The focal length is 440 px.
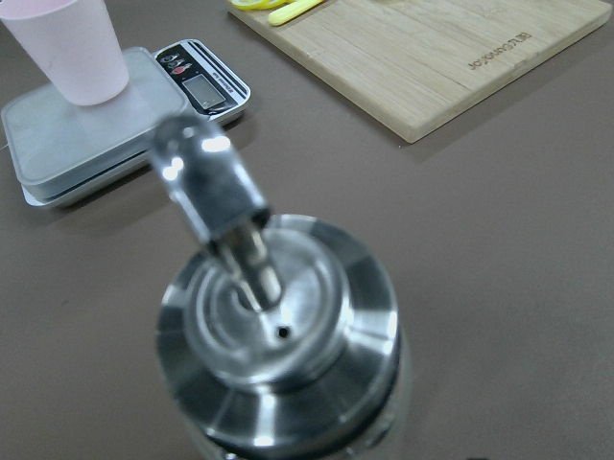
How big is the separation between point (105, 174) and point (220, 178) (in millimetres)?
298

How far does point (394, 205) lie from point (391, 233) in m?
0.025

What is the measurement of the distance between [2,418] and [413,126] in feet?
1.104

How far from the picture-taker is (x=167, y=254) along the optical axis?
32.1 centimetres

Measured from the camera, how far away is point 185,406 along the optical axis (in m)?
0.120

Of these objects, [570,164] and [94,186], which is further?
[94,186]

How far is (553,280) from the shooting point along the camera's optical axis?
0.864 feet

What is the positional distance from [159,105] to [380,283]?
304 mm

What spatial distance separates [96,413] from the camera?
25.7 cm

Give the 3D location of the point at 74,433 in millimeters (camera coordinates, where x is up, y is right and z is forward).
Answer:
(-117, -133, 252)

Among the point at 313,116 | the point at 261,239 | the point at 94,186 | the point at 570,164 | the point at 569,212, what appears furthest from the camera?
the point at 313,116

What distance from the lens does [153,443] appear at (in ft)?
0.793

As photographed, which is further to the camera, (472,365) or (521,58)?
(521,58)

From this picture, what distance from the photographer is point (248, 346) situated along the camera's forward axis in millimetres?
119

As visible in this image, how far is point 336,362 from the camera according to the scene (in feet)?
0.394

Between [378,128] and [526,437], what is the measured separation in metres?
0.245

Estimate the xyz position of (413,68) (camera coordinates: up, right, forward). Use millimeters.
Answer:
(139, 91, 385)

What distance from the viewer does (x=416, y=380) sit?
240 mm

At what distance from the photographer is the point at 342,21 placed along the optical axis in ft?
1.475

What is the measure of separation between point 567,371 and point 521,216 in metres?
0.105

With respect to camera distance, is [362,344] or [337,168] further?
[337,168]

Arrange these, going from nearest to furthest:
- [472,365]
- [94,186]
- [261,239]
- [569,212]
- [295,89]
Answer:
[261,239] → [472,365] → [569,212] → [94,186] → [295,89]

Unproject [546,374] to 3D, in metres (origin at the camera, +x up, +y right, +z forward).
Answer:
(-0.077, 0.125, 0.232)
